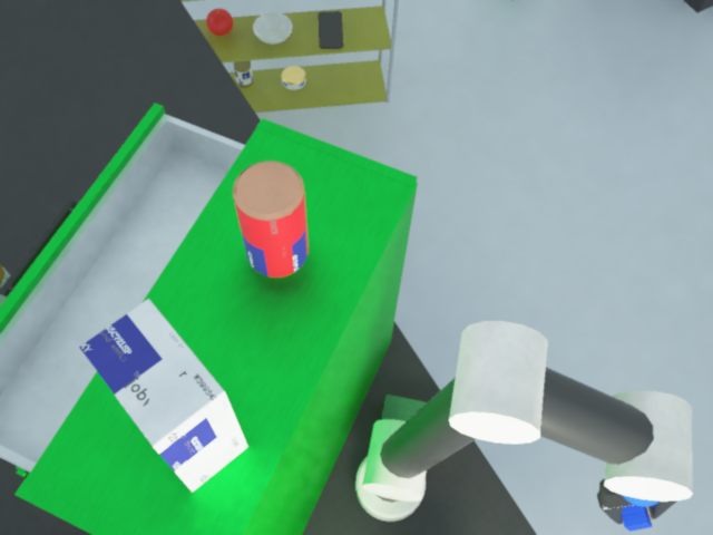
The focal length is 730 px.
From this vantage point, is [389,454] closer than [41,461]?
No

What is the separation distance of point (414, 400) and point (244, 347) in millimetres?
495

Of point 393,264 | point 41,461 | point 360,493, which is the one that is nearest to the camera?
point 41,461

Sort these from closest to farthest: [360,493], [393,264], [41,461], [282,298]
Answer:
[41,461], [282,298], [393,264], [360,493]

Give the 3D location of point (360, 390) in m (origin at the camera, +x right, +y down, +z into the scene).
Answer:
(0.006, 0.185, 1.096)

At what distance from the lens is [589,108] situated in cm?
254.8

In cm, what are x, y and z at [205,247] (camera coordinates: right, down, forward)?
(-16.2, -2.1, 78.4)

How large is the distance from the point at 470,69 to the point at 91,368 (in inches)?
83.03

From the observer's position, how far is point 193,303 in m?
0.75

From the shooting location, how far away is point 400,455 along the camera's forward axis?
0.88 metres

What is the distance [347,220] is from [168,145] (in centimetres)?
28.2

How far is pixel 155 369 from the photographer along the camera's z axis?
0.55 meters

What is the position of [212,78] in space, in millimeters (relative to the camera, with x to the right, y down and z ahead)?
(-300, -393, 1519)

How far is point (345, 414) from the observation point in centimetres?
103.7

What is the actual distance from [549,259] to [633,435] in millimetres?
1619

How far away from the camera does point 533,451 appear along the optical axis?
6.485 feet

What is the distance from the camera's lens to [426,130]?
2.48 m

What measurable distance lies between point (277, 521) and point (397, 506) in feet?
1.04

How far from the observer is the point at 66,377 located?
0.81 m

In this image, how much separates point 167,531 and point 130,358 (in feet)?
0.63

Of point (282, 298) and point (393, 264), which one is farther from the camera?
point (393, 264)

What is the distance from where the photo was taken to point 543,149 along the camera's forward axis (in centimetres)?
245.9
